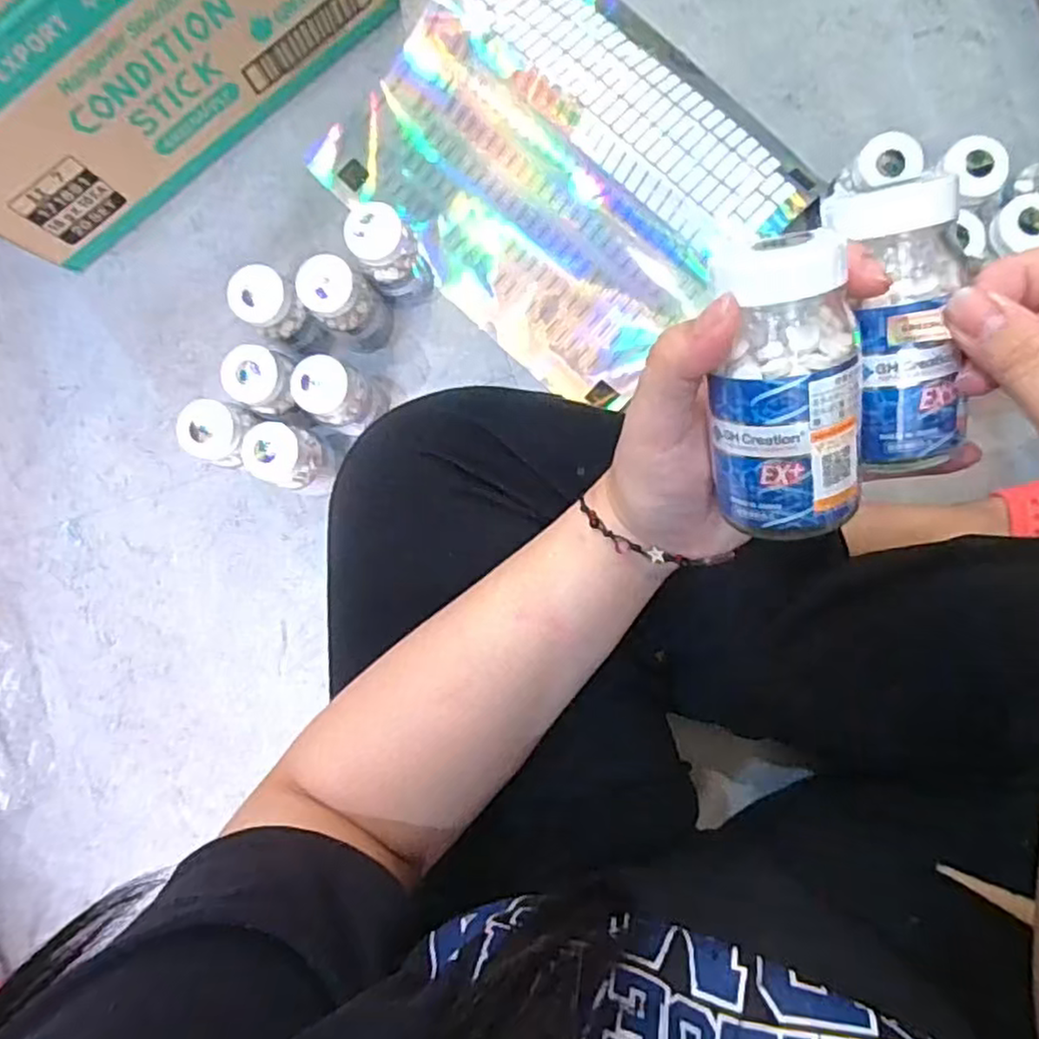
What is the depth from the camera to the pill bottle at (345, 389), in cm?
54.6
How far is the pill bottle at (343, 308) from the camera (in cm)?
54.1
